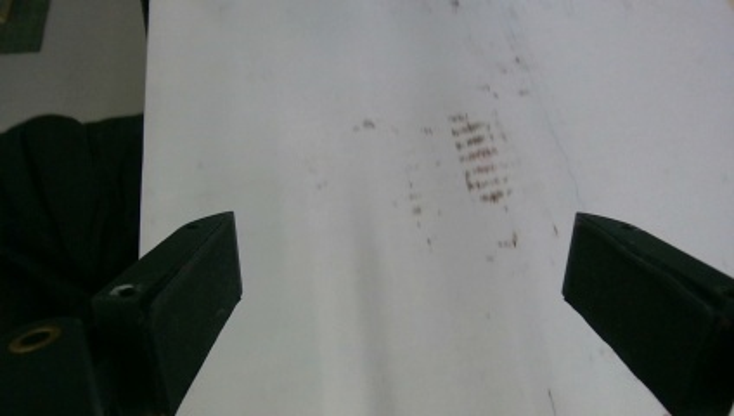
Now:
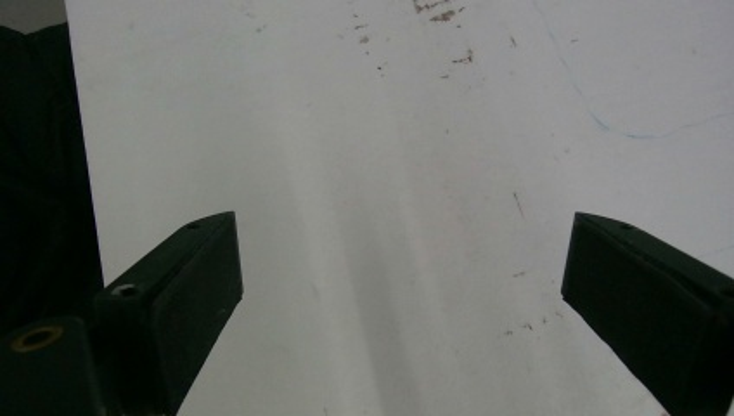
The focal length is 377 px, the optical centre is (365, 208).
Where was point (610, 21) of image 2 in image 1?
[647, 220]
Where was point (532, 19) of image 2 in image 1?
[574, 209]
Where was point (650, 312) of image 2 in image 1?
on the gripper
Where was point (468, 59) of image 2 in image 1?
[513, 242]
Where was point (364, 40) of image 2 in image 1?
[416, 210]
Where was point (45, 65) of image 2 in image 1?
[103, 163]
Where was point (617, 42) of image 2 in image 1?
hidden
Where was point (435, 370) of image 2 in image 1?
out of view
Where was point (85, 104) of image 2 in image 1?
[145, 240]
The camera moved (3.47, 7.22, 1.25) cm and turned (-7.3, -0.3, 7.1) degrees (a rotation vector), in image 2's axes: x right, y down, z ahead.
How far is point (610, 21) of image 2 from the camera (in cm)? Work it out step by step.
Same point in image 1: (647, 220)
Lens distortion: small
Corrected for the turn = (647, 220) rotated by (7.3, 0.3, -7.1) degrees = (649, 136)
Parallax in y = 136 − 21 = 115 px
Pixels from centre = 136 − 208 = -72 px
Depth = (focal length × move down − pixels from centre × move ahead) / parallax = (377 × 7.22 − (-72) × 1.25) / 115 = (2721.94 − (-90)) / 115 = 2811.94 / 115 = 24.5 cm
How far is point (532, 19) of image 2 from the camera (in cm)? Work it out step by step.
Same point in image 1: (574, 209)
Lens distortion: small
Corrected for the turn = (574, 209) rotated by (7.3, 0.3, -7.1) degrees = (575, 134)
Parallax in y = 134 − 19 = 115 px
Pixels from centre = 134 − 208 = -74 px
Depth = (focal length × move down − pixels from centre × move ahead) / parallax = (377 × 7.22 − (-74) × 1.25) / 115 = (2721.94 − (-92.5)) / 115 = 2814.44 / 115 = 24.5 cm
